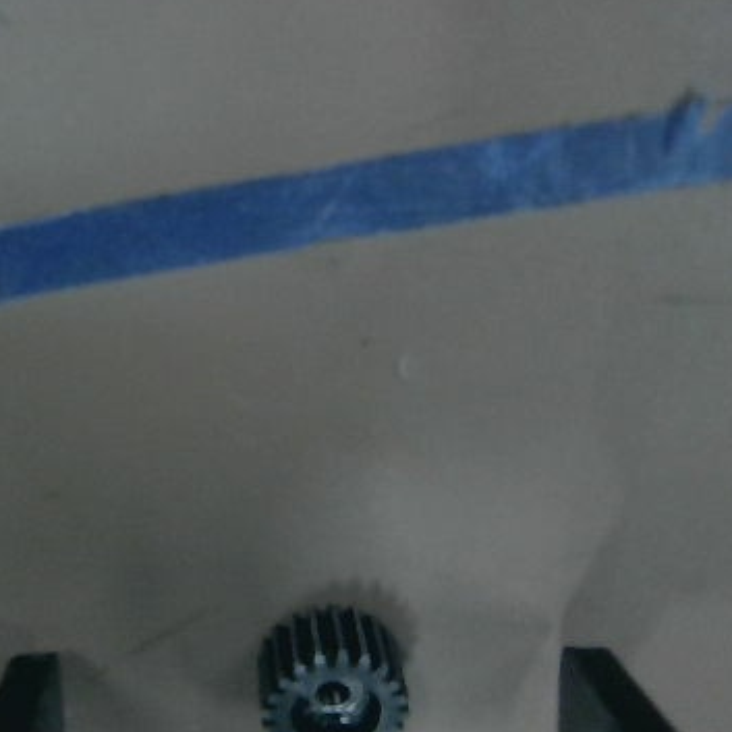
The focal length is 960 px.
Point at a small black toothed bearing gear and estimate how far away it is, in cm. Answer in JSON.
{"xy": [330, 662], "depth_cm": 13.8}
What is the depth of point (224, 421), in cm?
13.1
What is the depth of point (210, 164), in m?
0.12
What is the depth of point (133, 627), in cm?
14.4
